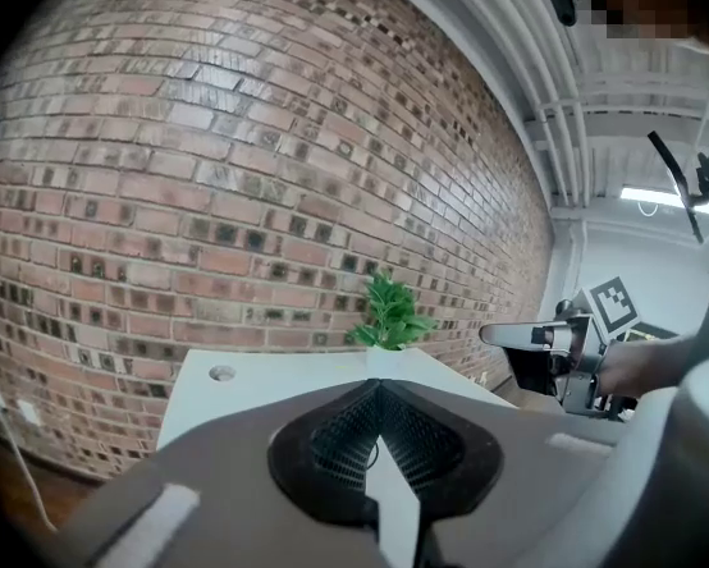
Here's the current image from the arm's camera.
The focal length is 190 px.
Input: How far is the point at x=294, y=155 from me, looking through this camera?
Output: 0.429 metres
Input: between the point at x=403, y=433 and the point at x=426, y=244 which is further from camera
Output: the point at x=426, y=244
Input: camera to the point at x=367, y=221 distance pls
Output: 0.565 metres
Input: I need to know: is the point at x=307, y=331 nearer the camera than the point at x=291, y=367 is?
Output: no
